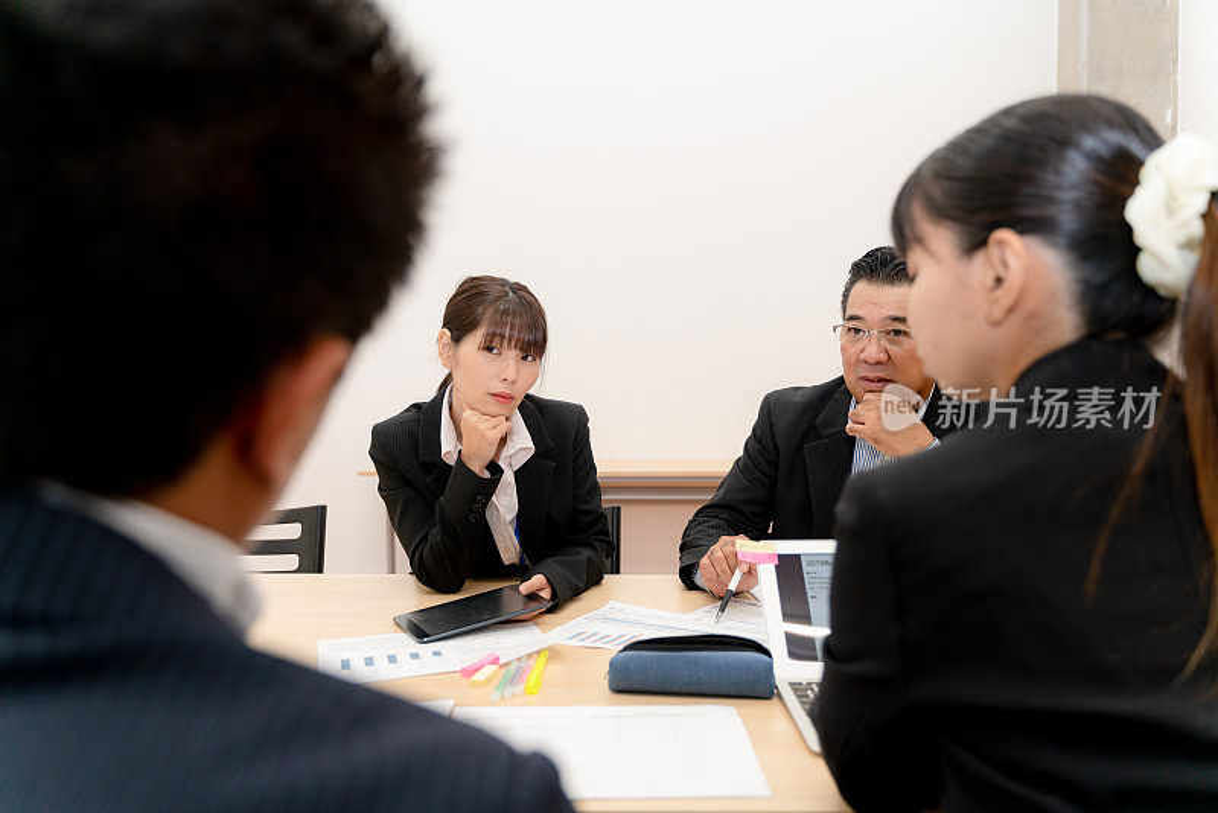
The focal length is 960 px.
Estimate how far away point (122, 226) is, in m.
0.427
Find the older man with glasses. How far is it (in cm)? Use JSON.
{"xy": [822, 433], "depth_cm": 152.9}
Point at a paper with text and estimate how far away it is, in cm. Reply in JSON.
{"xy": [635, 748], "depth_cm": 84.2}
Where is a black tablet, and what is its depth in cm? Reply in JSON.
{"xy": [468, 614], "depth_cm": 116.9}
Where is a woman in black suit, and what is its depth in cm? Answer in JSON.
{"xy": [494, 460], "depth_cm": 148.4}
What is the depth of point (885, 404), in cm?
142.6
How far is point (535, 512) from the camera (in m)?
1.526
